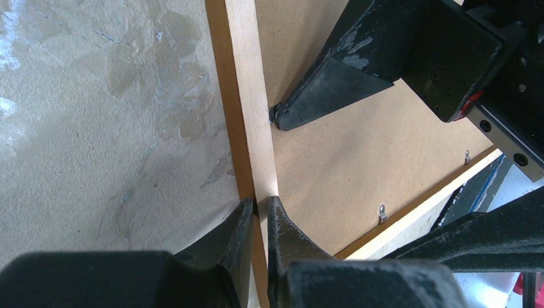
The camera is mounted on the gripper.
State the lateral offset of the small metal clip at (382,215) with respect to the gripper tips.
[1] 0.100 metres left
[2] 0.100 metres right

2

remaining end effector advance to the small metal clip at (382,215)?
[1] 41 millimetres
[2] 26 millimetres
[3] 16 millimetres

1

